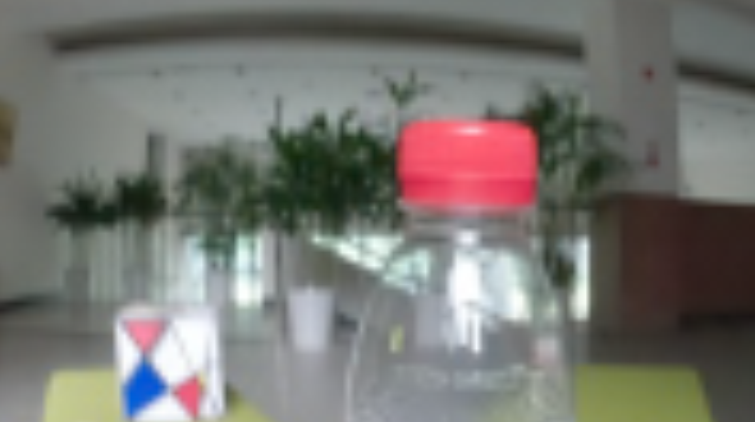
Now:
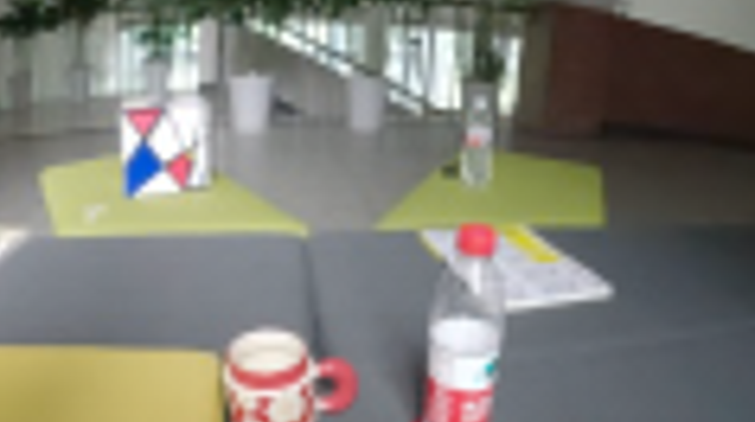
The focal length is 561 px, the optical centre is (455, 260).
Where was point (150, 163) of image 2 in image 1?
[152, 383]
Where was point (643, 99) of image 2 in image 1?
[719, 282]
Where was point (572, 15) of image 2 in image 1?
[639, 206]
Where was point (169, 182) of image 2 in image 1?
[177, 408]
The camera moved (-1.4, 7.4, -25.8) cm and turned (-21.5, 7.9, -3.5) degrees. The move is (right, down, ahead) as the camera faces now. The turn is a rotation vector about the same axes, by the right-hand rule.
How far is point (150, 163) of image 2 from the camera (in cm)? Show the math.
Match in image 1: (152, 383)
Lens distortion: too large to triangulate
Estimated depth ≈ 113.3 cm
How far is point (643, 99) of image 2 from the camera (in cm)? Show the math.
Match in image 1: (719, 282)
Lens distortion: too large to triangulate
Estimated depth ≈ 533.2 cm
